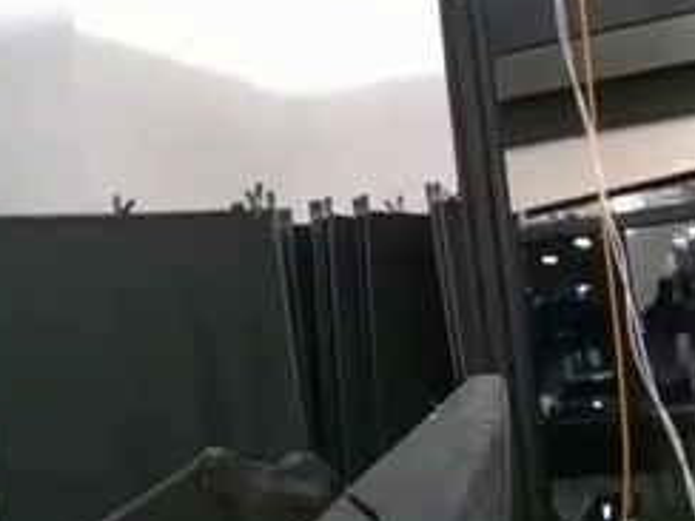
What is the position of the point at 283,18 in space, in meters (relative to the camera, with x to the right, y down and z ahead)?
(-0.230, -0.942, 3.695)

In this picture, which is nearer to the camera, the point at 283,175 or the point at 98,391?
the point at 98,391

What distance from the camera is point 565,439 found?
369.1 cm

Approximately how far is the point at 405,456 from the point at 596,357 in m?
3.734

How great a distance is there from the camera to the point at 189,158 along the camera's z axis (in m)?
3.254

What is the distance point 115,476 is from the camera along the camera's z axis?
248.1 centimetres

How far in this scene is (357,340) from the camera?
305.2cm

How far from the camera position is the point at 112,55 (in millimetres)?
3158

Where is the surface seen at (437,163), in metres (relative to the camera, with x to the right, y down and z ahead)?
(0.334, -0.351, 3.346)

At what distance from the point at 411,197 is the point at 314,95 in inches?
21.26

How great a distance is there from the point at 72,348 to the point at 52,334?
0.060 meters

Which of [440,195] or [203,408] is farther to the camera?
[440,195]

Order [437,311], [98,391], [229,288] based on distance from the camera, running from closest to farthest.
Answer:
[98,391], [229,288], [437,311]

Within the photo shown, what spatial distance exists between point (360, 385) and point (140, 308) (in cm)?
76.8

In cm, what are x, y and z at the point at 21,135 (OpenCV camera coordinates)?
(-99.7, -39.6, 314.5)

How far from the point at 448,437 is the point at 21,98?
3.276 metres

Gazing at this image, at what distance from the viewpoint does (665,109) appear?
360.9cm

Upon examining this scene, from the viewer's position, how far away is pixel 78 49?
3112 mm

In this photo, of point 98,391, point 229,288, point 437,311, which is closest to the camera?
point 98,391

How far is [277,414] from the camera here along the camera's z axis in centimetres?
282.2

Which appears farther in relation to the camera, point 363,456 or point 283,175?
point 283,175

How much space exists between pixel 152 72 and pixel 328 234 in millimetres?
804

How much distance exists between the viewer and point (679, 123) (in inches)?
141.30
